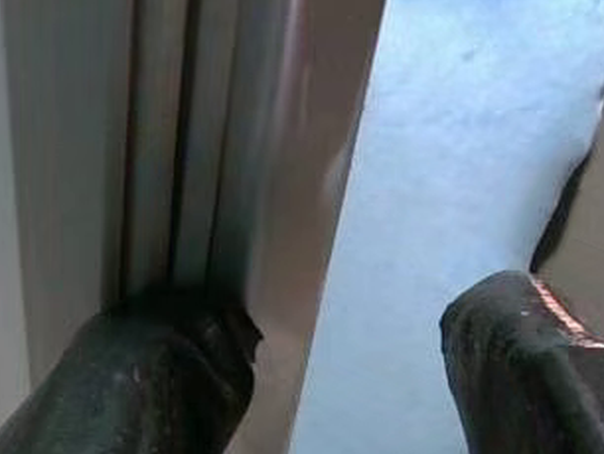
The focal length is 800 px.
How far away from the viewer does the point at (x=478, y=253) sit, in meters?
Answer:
roughly 0.465 meters
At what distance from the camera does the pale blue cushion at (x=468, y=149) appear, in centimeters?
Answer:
roughly 45.5 centimeters
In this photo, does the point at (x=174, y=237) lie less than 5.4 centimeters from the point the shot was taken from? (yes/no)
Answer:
no
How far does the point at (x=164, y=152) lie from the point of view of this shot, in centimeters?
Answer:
roughly 8.8 centimeters
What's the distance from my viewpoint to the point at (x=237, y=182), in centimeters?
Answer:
roughly 9.3 centimeters
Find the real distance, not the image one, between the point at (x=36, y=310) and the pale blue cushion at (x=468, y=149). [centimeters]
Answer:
roughly 37.7 centimeters
